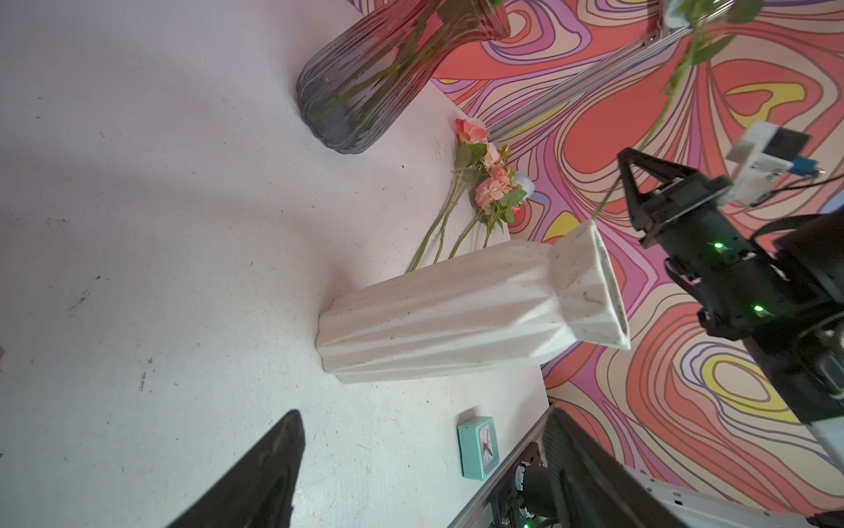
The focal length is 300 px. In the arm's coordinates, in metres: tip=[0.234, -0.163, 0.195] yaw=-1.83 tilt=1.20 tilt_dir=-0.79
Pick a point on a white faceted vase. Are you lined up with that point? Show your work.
White faceted vase: pixel (493, 309)
Going straight down, the gripper lands at: (199, 426)
Gap right in the image ≈ 0.075 m
Gap up in the image ≈ 0.057 m
Image right, in the arm's axes = (cos(yaw), sin(yaw)) = (cos(-1.83), sin(-1.83)) = (-0.256, -0.967)
Image up, in the arm's axes = (-sin(yaw), cos(yaw)) = (0.967, -0.256)
Move = gap right × image right + gap up × image up = 0.075 × (-0.256, -0.967) + 0.057 × (0.967, -0.256) = (0.036, -0.087) m
Goal = tip + move = (0.234, -0.163) + (0.036, -0.087) = (0.270, -0.250) m
Length of the move = √(0.036² + (-0.087)²) = 0.094 m
Lined up (within 0.02 m)? 0.094 ≥ 0.02, so no
